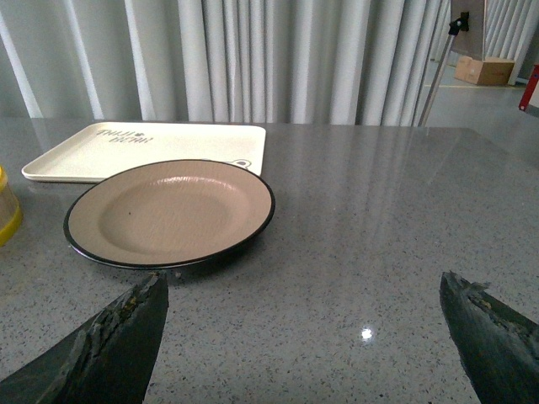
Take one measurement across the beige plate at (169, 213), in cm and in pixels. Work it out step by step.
Real size ≈ 21.9 cm
Edges: (63, 227), (274, 201)
Size in pixels = √((274 - 63)² + (227 - 201)²) = 213 px
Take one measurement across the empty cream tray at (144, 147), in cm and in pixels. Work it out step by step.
Real size ≈ 39.5 cm
Edges: (41, 155), (264, 145)
Size in pixels = √((264 - 41)² + (155 - 145)²) = 223 px
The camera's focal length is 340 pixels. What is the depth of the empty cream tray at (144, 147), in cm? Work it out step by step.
Distance from the camera = focal length × real size / size in pixels = 340 × 39.5 / 223 = 60.2 cm
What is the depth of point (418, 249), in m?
0.391
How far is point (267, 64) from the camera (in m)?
0.734
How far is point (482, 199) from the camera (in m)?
0.498
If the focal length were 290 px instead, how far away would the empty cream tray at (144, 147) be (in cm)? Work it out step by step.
Distance from the camera = focal length × real size / size in pixels = 290 × 39.5 / 223 = 51.4 cm
